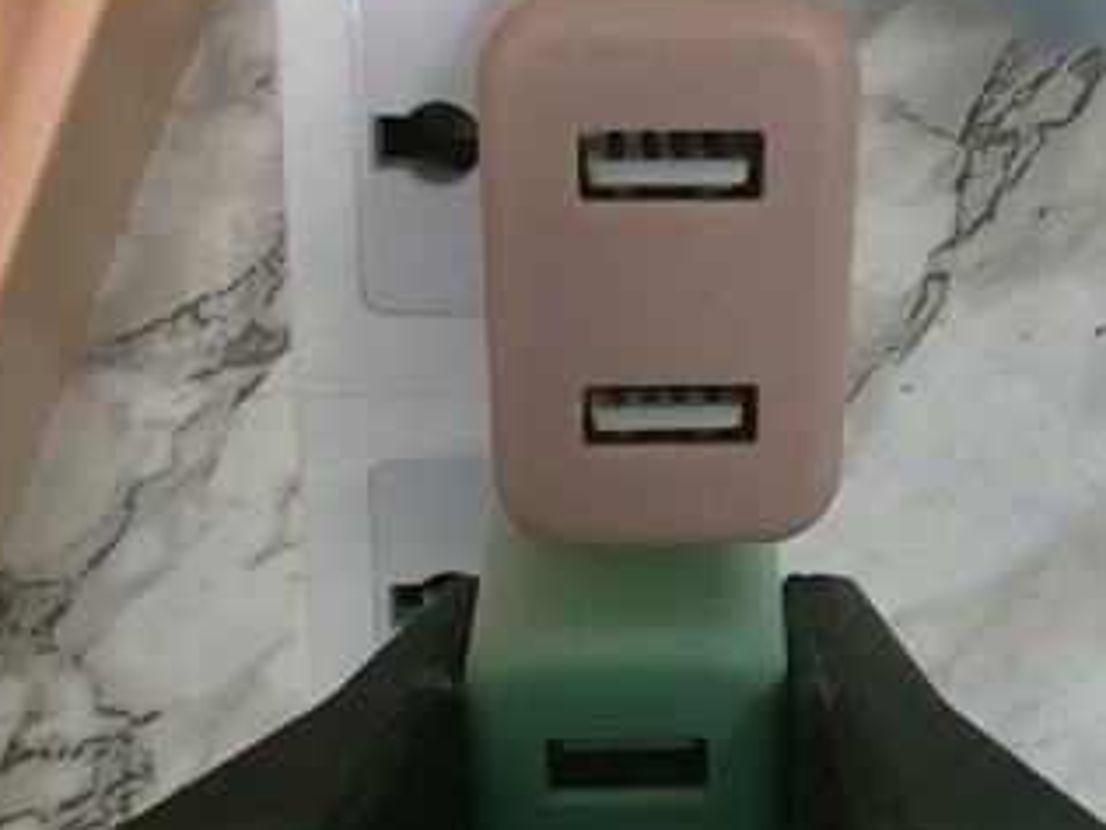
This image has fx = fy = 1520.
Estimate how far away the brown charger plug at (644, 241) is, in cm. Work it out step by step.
Physical size ≈ 2.5 cm
Endpoints: (484, 241), (852, 241)
Size in the image = 852 - 484 = 368 px
Distance from the camera = focal length · physical size / size in the image = 1520 · 2.5 / 368 = 10.3 cm
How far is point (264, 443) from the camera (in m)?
0.187
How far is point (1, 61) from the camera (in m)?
0.144
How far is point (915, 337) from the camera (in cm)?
18.6
